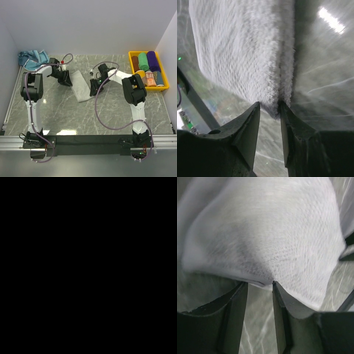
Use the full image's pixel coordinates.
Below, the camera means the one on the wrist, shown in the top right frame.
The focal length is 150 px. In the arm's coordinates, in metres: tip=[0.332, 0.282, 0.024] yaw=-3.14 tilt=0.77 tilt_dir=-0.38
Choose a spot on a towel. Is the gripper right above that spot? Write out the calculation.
Towel: pixel (239, 48)
Going straight down, the gripper lands at: (269, 105)
Error right in the image: about -0.047 m
Error up in the image: about 0.048 m
Image right, in the arm's axes = (cos(yaw), sin(yaw)) = (cos(-3.14), sin(-3.14)) = (-1.000, -0.002)
Image up, in the arm's axes = (-sin(yaw), cos(yaw)) = (0.002, -1.000)
Move = error right * image right + error up * image up = -0.047 * (-1.000, -0.002) + 0.048 * (0.002, -1.000) = (0.047, -0.048) m
New position = tip + move = (0.332, 0.282) + (0.047, -0.048) = (0.379, 0.234) m
Distance to move = sqrt(0.047^2 + (-0.048)^2) = 0.067 m
Lined up (within 0.02 m)? 0.067 >= 0.02, so no
